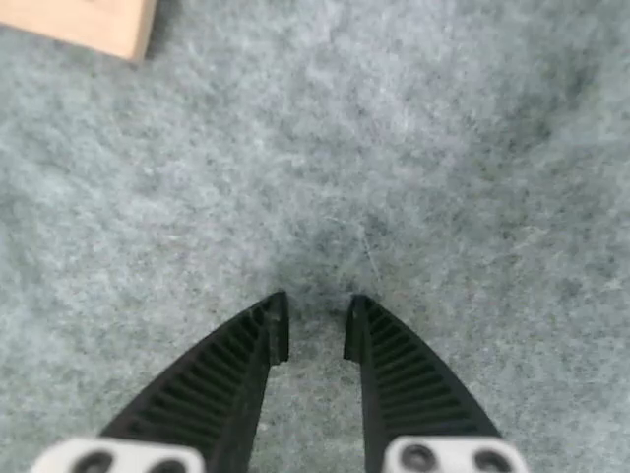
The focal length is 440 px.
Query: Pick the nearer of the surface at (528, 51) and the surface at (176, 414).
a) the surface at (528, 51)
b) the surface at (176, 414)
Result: b
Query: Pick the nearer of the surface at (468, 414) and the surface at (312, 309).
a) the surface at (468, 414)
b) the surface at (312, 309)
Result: a
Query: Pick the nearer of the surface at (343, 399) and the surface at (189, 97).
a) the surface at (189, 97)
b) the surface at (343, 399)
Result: a
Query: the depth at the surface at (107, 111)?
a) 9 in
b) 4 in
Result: b
